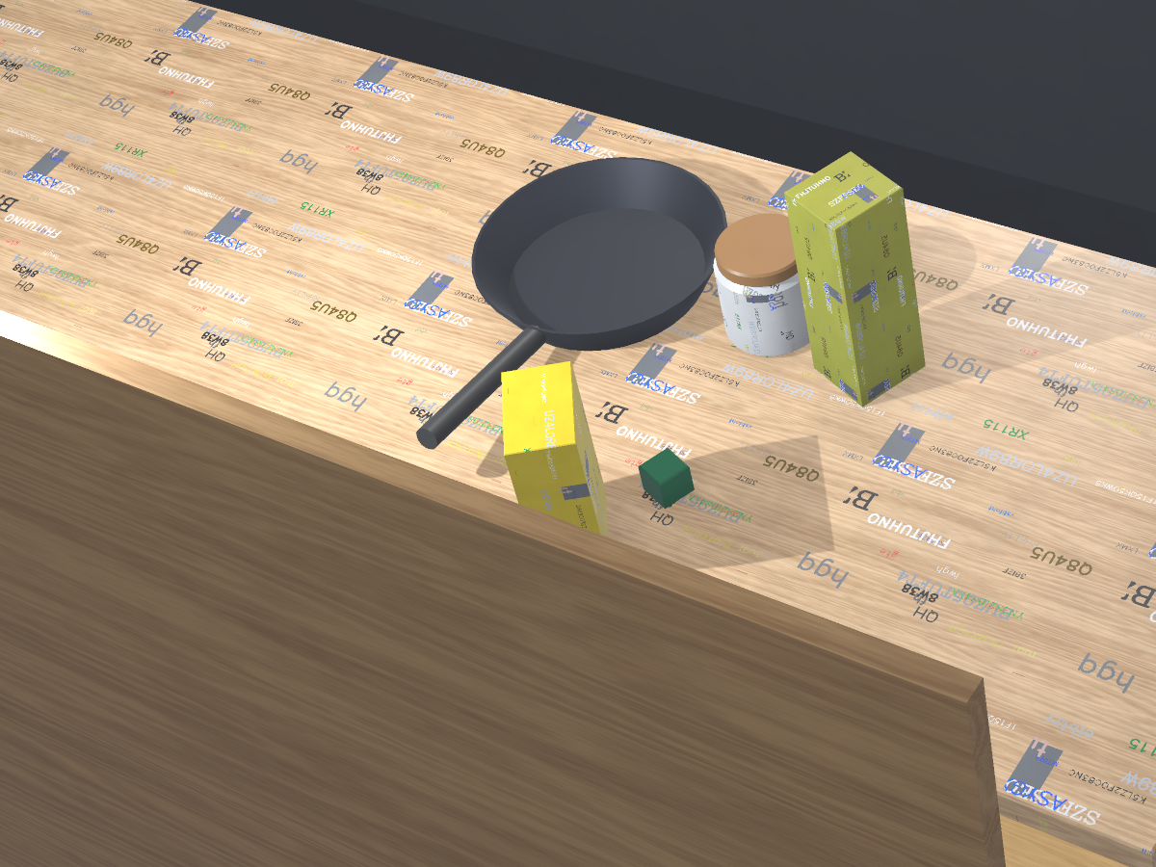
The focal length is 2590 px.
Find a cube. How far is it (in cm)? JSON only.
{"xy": [666, 478], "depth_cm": 218.3}
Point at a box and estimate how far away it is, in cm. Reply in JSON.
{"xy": [856, 277], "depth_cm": 214.2}
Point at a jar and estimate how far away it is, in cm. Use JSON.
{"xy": [760, 286], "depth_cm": 224.2}
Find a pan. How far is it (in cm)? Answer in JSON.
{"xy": [589, 264], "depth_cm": 242.9}
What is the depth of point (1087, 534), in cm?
209.7
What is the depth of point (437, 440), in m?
2.216
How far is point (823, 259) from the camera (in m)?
2.145
